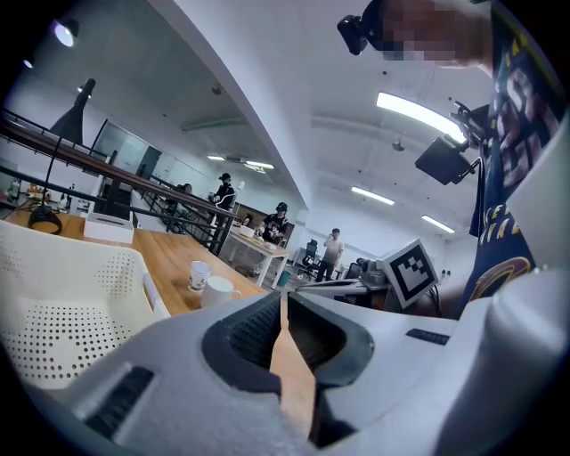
- At what distance from the camera does the point at (x=260, y=204) appear?
- 5.41 metres
- farther from camera: the point at (x=307, y=107) than the point at (x=267, y=113)? Return a boolean.
- True
- Which is closer to where the photo was taken from, the point at (x=199, y=305) or the point at (x=306, y=150)?
- The point at (x=199, y=305)
- What distance is there between the point at (x=306, y=150) and the point at (x=199, y=305)?
- 3.38 metres
- which is deeper the point at (x=164, y=175) or the point at (x=383, y=276)
- The point at (x=164, y=175)
- What's the as-the-crow-flies distance from the point at (x=260, y=204) to the point at (x=164, y=175)?
- 4.21 metres
- In three-dimensional space, how far apart are the point at (x=307, y=107) and the point at (x=267, y=113)?
- 1.33 metres
